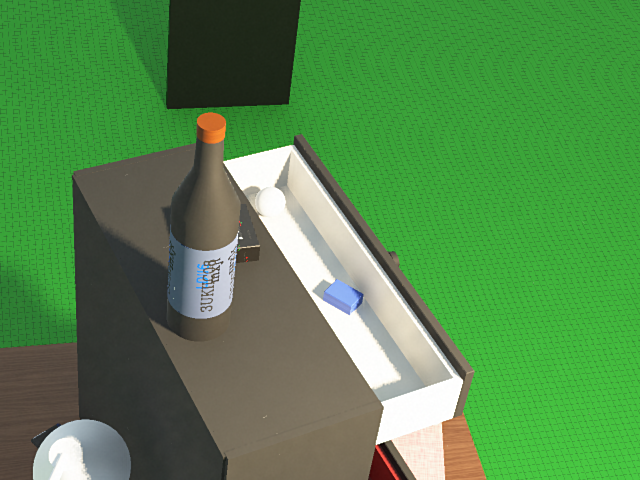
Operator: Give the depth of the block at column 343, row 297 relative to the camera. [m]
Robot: 1.73 metres
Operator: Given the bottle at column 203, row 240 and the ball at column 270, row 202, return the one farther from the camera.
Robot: the ball
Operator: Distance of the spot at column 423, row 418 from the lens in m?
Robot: 1.60 metres
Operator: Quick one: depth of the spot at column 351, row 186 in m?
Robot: 3.76 metres
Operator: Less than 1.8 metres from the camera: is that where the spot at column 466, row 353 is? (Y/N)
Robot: N
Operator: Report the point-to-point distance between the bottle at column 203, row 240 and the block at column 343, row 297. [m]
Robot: 0.35 metres
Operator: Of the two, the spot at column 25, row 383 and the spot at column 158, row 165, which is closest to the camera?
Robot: the spot at column 158, row 165
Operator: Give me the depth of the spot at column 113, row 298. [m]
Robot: 1.69 metres
